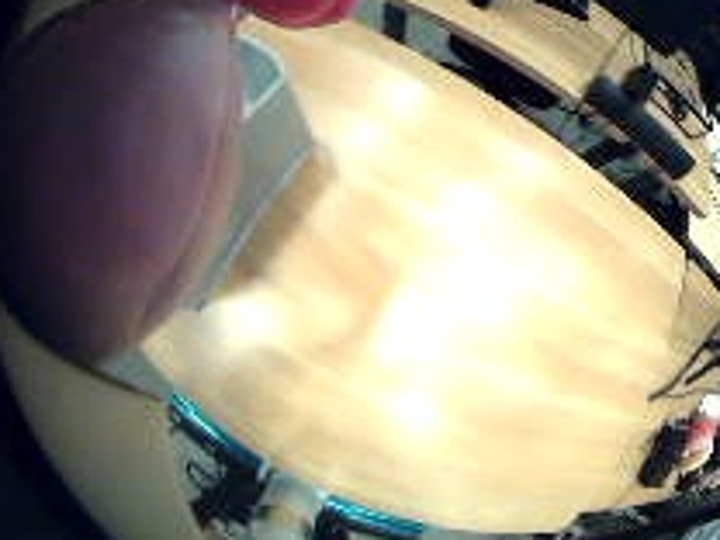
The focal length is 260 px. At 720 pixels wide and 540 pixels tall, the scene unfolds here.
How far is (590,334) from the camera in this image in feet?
1.132

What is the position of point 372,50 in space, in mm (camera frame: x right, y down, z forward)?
(-6, -410, 386)

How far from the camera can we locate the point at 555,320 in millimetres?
353

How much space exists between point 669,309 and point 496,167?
53.5 cm

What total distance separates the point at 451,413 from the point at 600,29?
3.018 ft

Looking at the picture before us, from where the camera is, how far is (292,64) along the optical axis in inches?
15.84

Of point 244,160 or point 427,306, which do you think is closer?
point 244,160

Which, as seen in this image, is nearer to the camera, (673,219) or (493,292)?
(493,292)

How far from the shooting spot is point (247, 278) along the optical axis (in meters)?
0.406

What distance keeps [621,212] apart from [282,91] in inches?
24.38

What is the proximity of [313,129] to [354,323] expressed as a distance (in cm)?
30.8

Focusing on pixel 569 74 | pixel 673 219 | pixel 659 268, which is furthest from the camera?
pixel 673 219

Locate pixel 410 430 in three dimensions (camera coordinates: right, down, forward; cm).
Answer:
(5.9, 25.3, 38.3)

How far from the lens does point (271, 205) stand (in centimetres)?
40.1

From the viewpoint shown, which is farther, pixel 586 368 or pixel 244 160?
pixel 586 368

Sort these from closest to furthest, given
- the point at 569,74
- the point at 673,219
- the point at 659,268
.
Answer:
the point at 569,74 < the point at 659,268 < the point at 673,219

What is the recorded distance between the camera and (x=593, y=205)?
339 millimetres

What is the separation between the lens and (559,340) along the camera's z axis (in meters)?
0.353

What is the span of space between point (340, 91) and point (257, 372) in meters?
0.475

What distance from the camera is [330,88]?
1.289 ft

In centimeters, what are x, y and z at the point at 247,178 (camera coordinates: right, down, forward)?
(-14.8, -10.6, 31.7)

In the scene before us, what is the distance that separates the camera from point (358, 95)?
0.387 meters

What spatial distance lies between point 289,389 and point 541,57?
72.3cm
